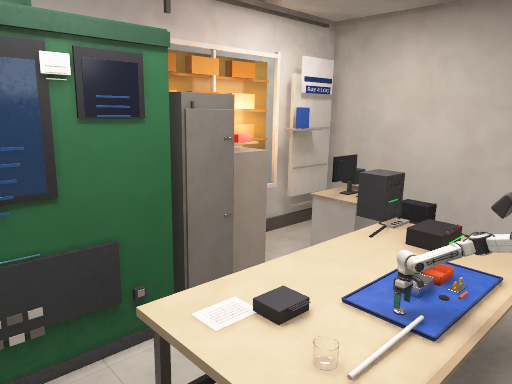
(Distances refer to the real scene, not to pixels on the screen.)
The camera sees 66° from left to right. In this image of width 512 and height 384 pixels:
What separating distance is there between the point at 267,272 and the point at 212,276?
1.319m

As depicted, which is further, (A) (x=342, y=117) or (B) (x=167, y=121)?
(A) (x=342, y=117)

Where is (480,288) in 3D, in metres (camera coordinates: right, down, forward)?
(1.266, 0.544, 2.223)

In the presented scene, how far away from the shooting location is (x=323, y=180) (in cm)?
611.7

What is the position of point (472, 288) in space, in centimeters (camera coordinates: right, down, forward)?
(121.9, 54.4, 222.0)

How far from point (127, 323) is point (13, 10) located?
6.869ft

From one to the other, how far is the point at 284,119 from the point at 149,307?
160.43 inches

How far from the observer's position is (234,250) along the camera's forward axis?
409.4 cm

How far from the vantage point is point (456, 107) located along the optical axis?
491.7 cm

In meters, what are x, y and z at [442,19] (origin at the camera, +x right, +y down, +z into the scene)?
(2.320, -2.146, 4.905)

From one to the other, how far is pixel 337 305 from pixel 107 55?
6.554 feet

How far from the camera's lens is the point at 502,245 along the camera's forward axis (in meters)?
1.692

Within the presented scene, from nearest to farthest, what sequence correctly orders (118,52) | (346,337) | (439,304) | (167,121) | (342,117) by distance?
(346,337)
(439,304)
(118,52)
(167,121)
(342,117)

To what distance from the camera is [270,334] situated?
5.764 ft

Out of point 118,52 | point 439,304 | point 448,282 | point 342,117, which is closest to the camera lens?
point 439,304

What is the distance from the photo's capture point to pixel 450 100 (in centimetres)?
495.8

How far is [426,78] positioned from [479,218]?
190.6cm

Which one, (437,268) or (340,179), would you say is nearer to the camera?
(437,268)

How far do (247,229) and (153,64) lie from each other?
80.78 inches

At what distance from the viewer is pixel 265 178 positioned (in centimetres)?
423.1

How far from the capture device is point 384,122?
5.646 metres

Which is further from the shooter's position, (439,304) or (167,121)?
(167,121)

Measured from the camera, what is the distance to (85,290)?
8.427 feet
